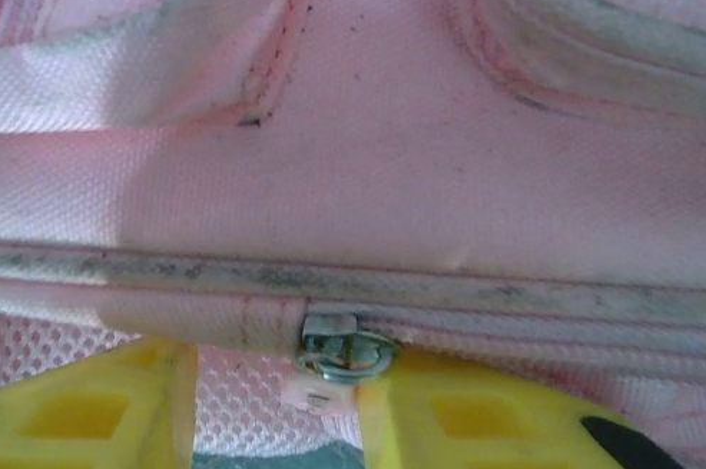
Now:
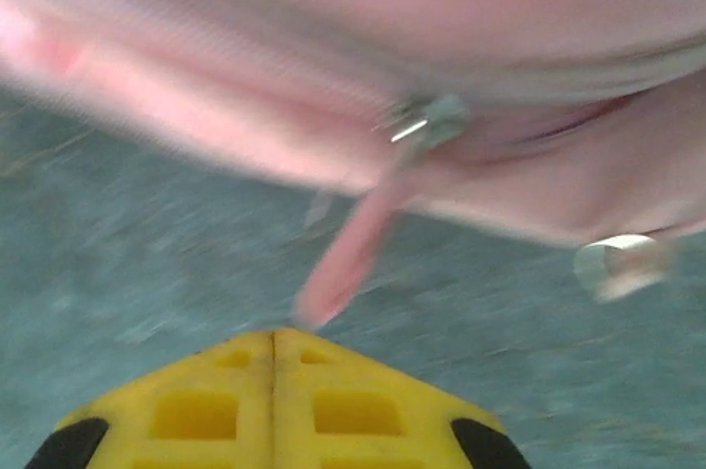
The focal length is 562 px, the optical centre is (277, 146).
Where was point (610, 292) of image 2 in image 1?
out of view
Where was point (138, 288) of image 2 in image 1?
out of view
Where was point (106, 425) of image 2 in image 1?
on the gripper
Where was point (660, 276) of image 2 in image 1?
out of view
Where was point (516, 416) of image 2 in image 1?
out of view
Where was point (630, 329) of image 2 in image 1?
out of view
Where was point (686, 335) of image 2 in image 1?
out of view
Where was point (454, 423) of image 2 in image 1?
on the gripper
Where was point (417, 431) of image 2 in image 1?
on the gripper
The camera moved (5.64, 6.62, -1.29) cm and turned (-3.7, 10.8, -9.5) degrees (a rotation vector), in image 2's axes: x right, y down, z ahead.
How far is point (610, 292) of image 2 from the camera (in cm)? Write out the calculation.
Same point in image 1: out of view, so can't triangulate
Depth ≈ 16.1 cm
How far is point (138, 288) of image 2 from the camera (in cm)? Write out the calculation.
Same point in image 1: out of view, so can't triangulate
Depth ≈ 18.4 cm
